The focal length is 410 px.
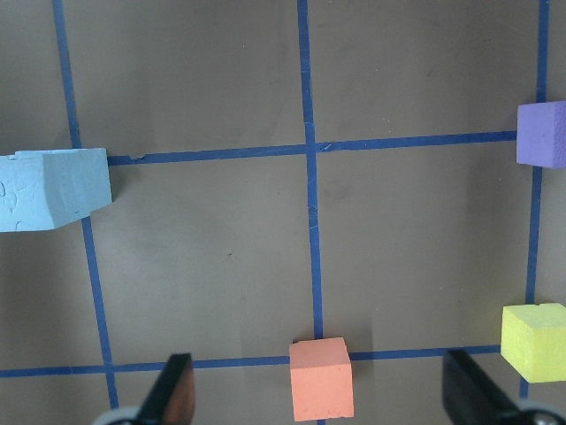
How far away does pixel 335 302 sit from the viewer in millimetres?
461

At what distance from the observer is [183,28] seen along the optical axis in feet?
1.345

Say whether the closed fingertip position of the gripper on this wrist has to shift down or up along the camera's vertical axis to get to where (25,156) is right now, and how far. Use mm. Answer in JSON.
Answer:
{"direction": "up", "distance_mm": 102}

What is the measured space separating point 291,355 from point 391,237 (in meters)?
0.166

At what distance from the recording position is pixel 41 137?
1.417 ft

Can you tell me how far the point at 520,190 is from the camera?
1.430ft

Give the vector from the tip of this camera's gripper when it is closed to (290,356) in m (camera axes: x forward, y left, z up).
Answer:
(0.278, 0.006, -0.095)

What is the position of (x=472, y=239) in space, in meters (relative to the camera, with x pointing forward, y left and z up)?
(0.446, -0.204, -0.029)

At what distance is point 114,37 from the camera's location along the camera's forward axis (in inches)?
16.24

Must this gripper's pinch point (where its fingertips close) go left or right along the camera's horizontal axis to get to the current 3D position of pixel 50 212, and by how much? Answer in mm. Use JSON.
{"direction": "left", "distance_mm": 199}

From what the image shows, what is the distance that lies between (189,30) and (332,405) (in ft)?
1.325

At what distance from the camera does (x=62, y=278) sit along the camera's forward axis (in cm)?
46.0

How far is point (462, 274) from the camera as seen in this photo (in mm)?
454

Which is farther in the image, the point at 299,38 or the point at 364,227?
the point at 364,227

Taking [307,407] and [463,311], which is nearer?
[307,407]

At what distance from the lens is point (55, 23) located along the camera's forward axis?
41.1 centimetres

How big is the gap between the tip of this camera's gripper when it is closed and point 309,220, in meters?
0.289

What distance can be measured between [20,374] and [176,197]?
287 mm

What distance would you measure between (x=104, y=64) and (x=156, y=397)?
0.392 meters

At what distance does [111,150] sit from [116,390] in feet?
0.920

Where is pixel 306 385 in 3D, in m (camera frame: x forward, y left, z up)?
(0.414, -0.022, -0.174)

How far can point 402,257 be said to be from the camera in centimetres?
45.1

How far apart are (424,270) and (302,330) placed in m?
0.152

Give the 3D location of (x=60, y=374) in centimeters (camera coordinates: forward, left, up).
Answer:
(48.1, 26.3, -19.0)
